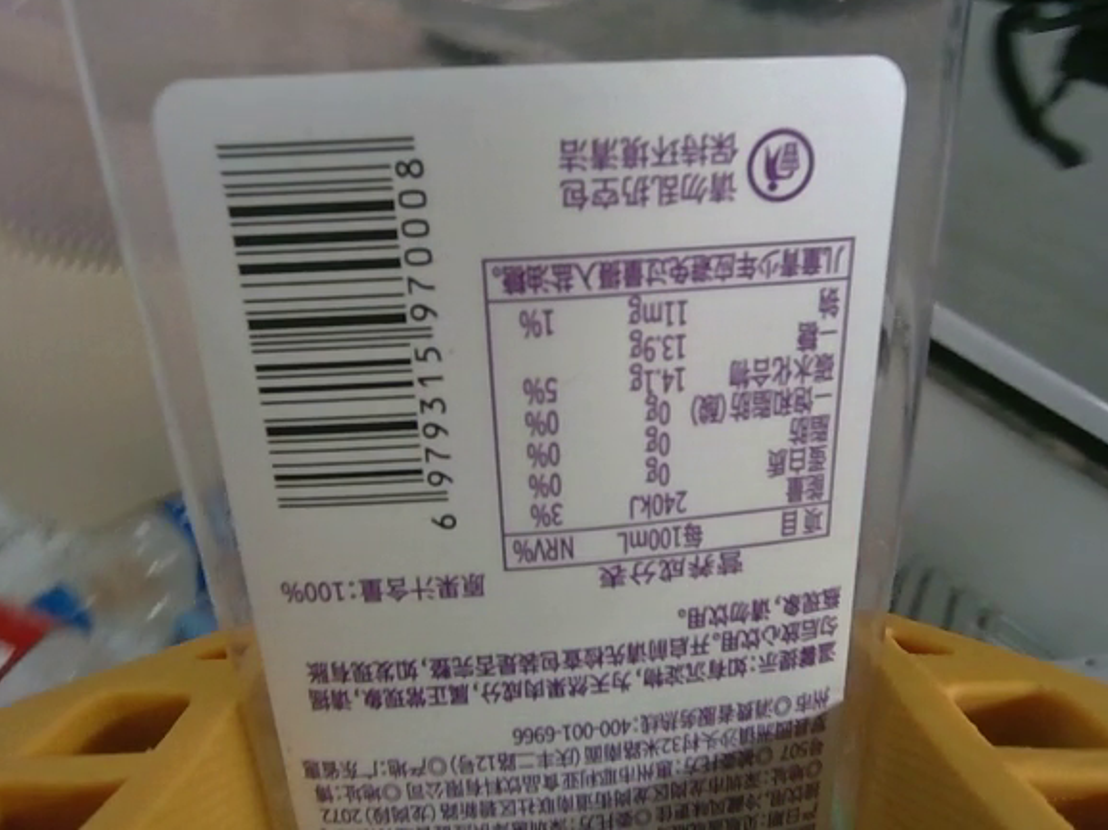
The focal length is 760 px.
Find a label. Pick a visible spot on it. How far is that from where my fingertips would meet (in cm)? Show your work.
Where the fingertips would meet: pixel (570, 651), depth ~ 9.3 cm
Label: pixel (535, 321), depth ~ 5.4 cm
Forward = object depth - fingertip depth = 5.4 - 9.3 = -3.9 cm
Right of the fingertips ~ -0.3 cm
Down from the fingertips ~ -3.8 cm
Distance = sqrt(forward**2 + right**2 + down**2) = sqrt((-3.9)**2 + (-0.3)**2 + (-3.8)**2) = 5.5 cm
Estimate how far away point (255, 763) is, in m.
0.067
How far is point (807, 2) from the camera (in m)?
0.051
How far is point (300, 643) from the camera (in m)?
0.062
